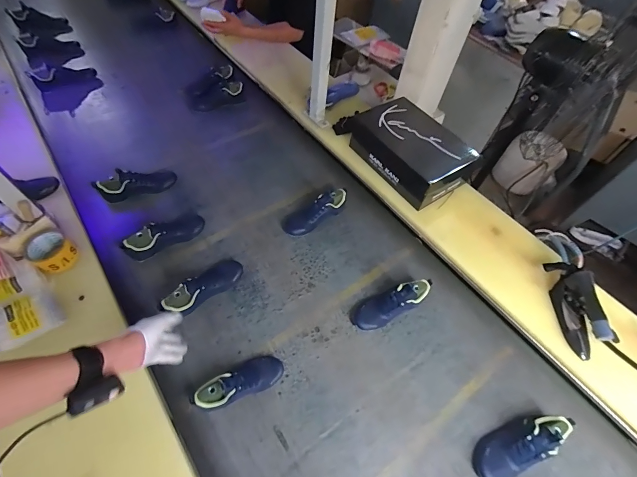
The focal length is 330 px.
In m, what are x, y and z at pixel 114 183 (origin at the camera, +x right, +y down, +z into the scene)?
(-0.603, -0.163, 0.968)

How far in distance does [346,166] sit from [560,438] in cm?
89.9

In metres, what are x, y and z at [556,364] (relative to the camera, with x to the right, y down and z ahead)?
(0.574, 0.305, 0.792)

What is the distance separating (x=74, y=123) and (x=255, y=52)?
78.2 centimetres

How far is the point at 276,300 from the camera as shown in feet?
2.813

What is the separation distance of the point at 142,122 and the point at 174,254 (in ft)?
2.025

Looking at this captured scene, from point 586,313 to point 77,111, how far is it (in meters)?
1.759

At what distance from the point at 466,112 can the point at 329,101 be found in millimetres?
991

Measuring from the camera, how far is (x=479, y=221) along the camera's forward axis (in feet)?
3.244

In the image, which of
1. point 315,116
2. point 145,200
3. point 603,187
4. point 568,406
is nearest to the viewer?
point 568,406

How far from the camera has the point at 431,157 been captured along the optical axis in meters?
1.010

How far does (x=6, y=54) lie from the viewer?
135.6 centimetres

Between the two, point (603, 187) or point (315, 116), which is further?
point (603, 187)

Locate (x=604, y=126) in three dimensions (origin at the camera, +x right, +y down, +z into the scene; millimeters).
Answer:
(1624, -636, 1860)

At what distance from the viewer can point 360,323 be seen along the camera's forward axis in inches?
32.37

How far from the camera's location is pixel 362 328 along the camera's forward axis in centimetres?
81.8

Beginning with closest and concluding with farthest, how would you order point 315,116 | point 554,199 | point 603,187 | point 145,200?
1. point 145,200
2. point 315,116
3. point 603,187
4. point 554,199

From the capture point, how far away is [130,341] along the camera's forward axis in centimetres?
58.2

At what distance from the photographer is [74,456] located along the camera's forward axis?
0.587 m

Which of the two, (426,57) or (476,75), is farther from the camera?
(476,75)

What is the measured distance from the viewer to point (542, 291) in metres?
0.872

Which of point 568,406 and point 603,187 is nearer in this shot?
point 568,406

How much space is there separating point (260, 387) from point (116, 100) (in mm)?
1237
